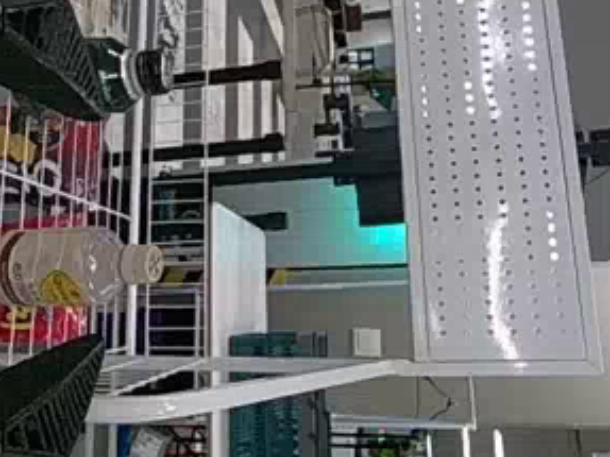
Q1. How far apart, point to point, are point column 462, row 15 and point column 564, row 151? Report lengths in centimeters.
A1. 20.2cm

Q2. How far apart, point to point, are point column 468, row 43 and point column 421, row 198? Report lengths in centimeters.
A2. 20.2cm

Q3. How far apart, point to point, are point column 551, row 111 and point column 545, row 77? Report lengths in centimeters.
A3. 4.4cm

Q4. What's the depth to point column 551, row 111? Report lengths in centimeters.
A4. 51.5cm

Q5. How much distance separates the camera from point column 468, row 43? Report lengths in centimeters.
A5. 55.1cm

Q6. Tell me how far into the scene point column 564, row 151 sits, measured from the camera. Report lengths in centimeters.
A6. 50.3cm

